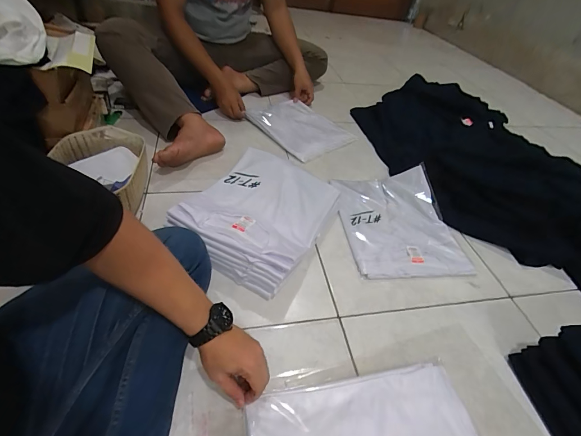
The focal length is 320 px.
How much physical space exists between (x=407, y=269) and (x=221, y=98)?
79.0 cm

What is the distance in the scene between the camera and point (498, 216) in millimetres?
858

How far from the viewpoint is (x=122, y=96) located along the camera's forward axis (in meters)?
1.07

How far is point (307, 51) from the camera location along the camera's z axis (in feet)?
3.99

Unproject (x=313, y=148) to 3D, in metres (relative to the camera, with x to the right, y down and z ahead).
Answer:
(0.071, -0.220, 0.992)

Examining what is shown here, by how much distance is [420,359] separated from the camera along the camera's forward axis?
0.56 m

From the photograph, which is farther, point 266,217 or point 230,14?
point 230,14

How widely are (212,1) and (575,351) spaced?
1281 millimetres

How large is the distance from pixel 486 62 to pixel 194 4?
1661mm

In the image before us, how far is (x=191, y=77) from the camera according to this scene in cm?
104.4

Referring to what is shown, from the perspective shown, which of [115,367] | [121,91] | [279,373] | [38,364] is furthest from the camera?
[121,91]

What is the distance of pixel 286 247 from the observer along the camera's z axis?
62.3cm

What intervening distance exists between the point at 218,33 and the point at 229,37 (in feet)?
0.14

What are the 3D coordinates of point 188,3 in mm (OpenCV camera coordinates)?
(-349, -735, 1083)

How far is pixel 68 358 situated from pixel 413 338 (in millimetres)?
542

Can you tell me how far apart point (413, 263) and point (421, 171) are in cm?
28.7

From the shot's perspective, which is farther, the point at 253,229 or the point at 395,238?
the point at 395,238

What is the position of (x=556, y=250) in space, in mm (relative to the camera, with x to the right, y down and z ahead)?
(648, 79, 770)

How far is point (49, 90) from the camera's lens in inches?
26.48

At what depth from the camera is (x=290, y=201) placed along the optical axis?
73.8 centimetres

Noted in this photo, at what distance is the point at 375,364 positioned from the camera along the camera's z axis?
55.0 cm

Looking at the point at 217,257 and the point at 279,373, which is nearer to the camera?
the point at 279,373

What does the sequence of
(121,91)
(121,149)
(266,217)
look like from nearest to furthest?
(266,217), (121,149), (121,91)
